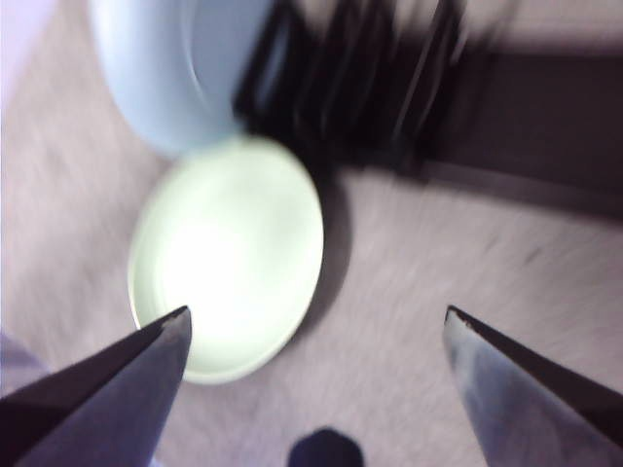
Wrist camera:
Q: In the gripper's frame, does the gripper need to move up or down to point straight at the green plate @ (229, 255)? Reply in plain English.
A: In the gripper's frame, the vertical direction toward the green plate @ (229, 255) is down.
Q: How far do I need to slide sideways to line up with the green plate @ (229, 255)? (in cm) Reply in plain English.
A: Seen from the wrist camera, the green plate @ (229, 255) is offset from the fingertips by 7.9 cm left.
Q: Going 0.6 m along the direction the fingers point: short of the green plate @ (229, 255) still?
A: no
